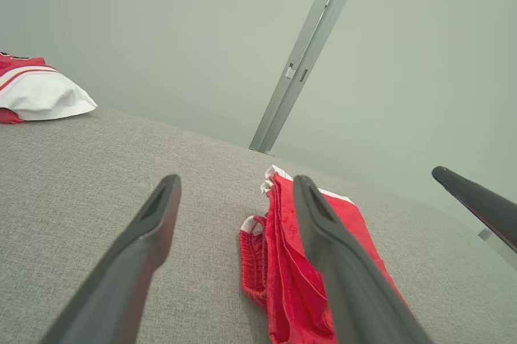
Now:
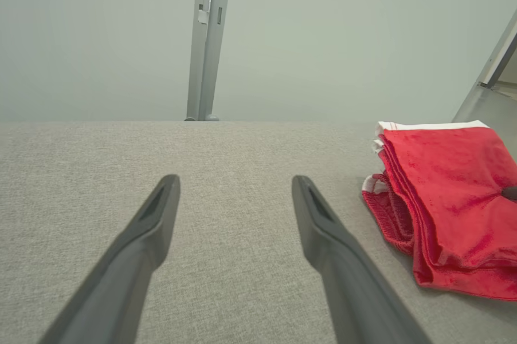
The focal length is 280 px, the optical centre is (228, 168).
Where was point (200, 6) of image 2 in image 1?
[291, 64]
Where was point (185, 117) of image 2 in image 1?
[248, 147]
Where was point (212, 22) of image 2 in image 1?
[296, 79]
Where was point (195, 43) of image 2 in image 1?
[277, 91]
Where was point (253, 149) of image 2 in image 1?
hidden
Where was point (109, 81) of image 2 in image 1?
[200, 102]
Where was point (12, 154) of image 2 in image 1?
[143, 139]
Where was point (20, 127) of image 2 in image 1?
[144, 120]
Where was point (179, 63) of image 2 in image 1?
[259, 103]
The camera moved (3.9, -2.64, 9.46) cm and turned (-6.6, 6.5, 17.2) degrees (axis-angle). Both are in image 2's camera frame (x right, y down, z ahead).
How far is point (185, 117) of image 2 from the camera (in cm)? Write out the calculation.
Match in image 1: (248, 147)
Lens distortion: small
Corrected for the turn = (248, 147) rotated by (6.6, -6.5, -17.2) degrees = (205, 114)
Disparity in x = 205 - 185 = 20 px
Pixels from centre = 205 - 228 = -23 px
Depth = (focal length * move right - pixels from centre * move ahead) / disparity = (280 * 3.9 - (-23) * 9.46) / 20 = (1092 - (-217.58)) / 20 = 1309.58 / 20 = 65.5 cm
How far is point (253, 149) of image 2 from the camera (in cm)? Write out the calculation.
Match in image 1: hidden, so can't triangulate
Depth by eye ≈ 34.7 cm
